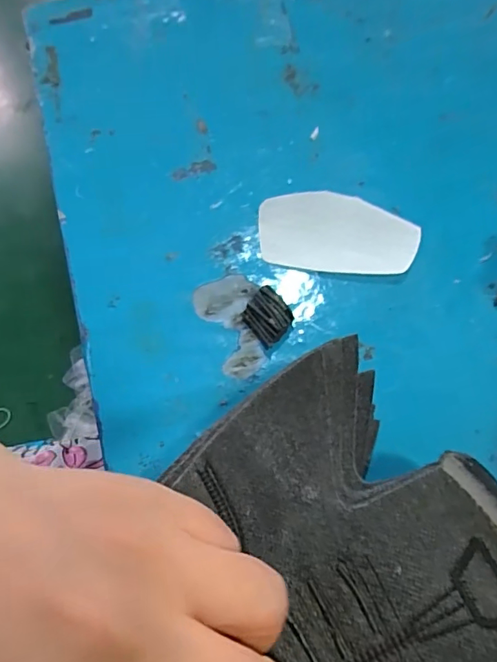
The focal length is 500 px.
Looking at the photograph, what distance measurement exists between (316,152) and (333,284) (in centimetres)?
10.4

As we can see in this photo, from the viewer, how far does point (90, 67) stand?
0.383 m

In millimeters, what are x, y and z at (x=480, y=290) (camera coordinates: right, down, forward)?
(132, -23, 287)

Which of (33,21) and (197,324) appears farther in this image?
(33,21)

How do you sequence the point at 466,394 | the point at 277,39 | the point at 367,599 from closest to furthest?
the point at 367,599, the point at 466,394, the point at 277,39

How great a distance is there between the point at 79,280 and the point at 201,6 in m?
0.265

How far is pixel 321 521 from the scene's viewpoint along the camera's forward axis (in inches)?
7.08

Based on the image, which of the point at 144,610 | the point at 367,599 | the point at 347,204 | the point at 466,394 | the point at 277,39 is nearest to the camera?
the point at 144,610

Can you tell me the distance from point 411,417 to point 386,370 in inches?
1.11

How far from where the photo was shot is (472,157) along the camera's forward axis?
1.091ft

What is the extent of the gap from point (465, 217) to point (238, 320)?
0.520 ft

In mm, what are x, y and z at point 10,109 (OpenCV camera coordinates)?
(-697, -648, 1495)

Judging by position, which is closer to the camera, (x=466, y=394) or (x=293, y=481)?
(x=293, y=481)

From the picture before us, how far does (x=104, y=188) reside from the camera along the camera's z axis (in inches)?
12.91

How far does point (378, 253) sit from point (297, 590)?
0.630 ft

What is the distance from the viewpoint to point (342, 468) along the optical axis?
19.4cm

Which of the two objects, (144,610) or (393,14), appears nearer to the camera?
(144,610)

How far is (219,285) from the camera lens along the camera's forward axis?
29.1cm

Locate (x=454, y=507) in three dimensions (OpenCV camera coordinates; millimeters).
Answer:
(75, 64, 179)

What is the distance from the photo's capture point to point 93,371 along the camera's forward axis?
268 mm

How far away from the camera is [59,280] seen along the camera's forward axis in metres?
1.269

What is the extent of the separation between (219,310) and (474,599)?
18.2 cm

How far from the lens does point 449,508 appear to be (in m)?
0.179
